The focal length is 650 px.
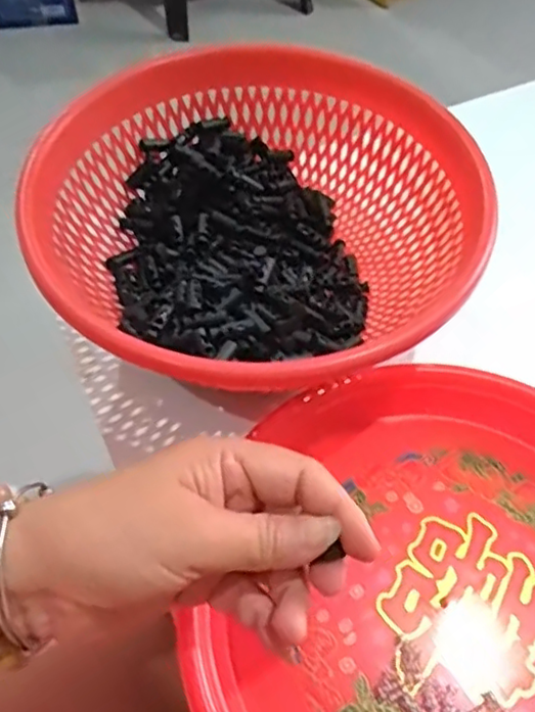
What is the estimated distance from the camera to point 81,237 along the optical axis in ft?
1.341

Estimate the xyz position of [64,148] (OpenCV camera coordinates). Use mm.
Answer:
(-120, -123, 394)

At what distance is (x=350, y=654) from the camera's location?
310mm

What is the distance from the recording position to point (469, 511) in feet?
1.159

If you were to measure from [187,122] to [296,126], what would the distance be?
7.6cm

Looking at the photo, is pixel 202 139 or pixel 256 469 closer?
pixel 256 469

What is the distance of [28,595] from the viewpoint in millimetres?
227

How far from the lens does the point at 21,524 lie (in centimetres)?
23.2

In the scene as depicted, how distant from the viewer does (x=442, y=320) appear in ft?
1.037

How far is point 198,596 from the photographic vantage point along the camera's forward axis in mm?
268

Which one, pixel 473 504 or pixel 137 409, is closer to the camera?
pixel 473 504

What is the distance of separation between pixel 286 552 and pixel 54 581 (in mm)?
81

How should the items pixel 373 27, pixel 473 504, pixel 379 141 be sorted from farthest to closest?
pixel 373 27
pixel 379 141
pixel 473 504

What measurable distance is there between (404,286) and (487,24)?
1536 mm

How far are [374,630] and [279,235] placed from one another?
25.0 centimetres

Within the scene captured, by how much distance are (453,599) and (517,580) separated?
0.036 meters

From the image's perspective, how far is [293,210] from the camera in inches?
17.49

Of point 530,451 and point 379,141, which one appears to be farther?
point 379,141

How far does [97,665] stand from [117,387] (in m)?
0.165

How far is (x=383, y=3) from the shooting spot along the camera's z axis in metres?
1.612

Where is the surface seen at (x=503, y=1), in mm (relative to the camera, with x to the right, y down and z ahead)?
(591, -887, 1640)

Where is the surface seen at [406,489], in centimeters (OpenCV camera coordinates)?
(7.8, 7.5, 36.1)

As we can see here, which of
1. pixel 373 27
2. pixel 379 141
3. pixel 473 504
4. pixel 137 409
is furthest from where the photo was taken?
pixel 373 27
